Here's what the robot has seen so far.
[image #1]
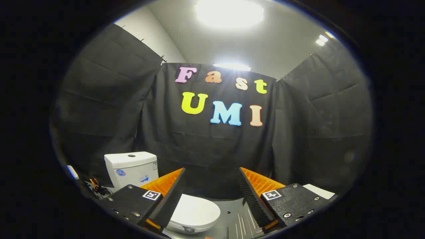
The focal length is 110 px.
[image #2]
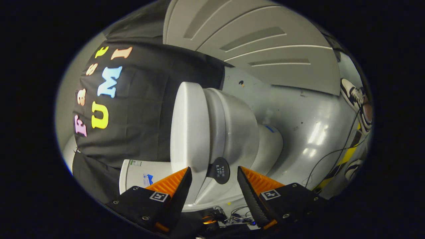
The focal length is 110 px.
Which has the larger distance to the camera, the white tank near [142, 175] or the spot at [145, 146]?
The spot at [145, 146].

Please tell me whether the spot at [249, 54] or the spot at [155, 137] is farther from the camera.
The spot at [155, 137].

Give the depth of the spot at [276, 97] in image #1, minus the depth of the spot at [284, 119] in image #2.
0.79 m.

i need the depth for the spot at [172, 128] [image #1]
1.27 m.

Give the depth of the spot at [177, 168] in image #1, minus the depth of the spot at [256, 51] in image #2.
0.93 m.

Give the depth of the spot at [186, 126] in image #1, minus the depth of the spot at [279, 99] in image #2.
0.70 m.

